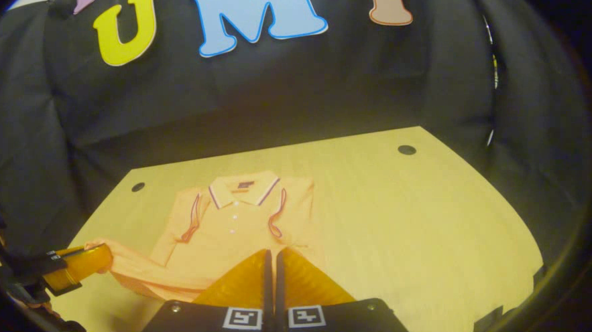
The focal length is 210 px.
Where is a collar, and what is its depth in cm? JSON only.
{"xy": [263, 179], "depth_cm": 52.1}
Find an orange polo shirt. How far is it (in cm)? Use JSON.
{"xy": [239, 216], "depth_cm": 42.2}
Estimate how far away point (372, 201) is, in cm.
39.0
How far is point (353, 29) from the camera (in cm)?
43.3
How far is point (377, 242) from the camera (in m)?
0.303
